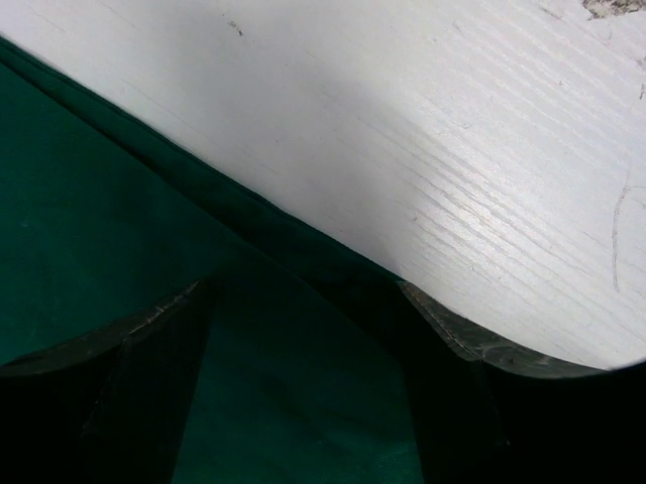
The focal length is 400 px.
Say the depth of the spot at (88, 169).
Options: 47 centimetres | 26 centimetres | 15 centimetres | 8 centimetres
15 centimetres
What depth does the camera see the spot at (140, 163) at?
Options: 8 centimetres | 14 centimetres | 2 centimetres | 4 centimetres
14 centimetres
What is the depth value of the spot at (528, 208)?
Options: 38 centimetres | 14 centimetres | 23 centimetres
14 centimetres
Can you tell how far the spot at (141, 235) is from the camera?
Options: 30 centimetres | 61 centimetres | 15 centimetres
15 centimetres
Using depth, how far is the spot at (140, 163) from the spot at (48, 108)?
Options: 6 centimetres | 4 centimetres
4 centimetres
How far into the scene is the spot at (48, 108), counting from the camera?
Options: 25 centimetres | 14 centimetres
14 centimetres
